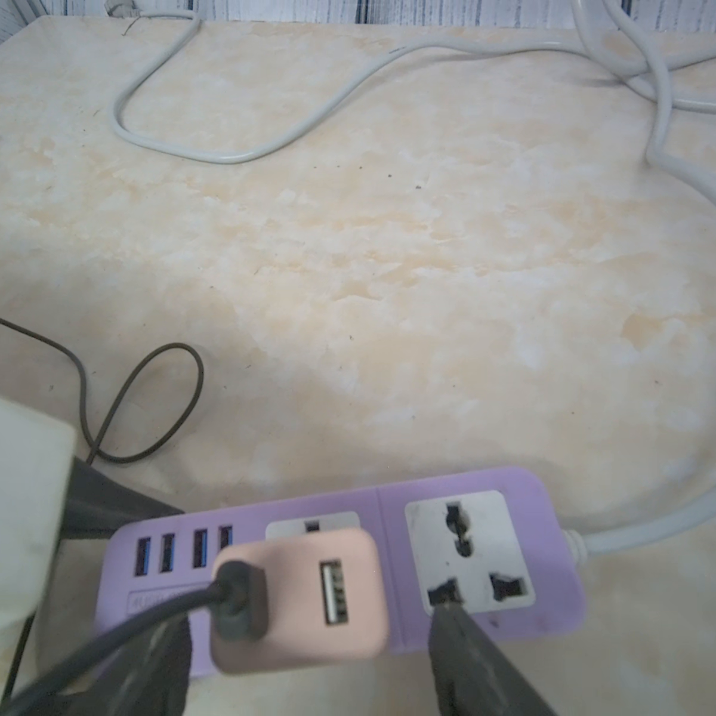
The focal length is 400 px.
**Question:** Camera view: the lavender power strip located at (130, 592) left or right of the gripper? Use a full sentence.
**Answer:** Relative to the end effector, the lavender power strip located at (130, 592) falls on the left.

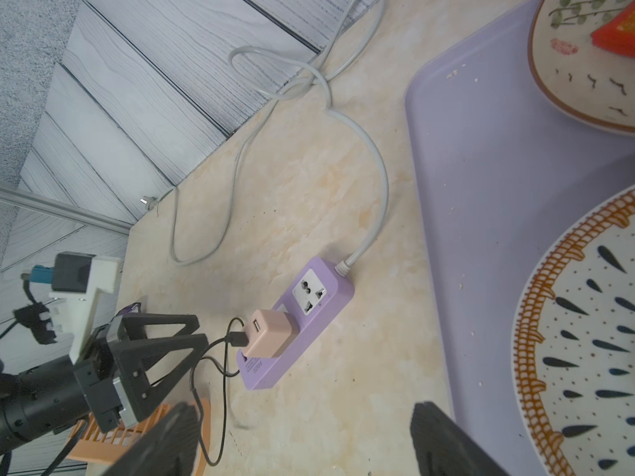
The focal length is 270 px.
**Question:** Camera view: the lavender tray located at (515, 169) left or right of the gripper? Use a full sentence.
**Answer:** Relative to the end effector, the lavender tray located at (515, 169) falls on the right.

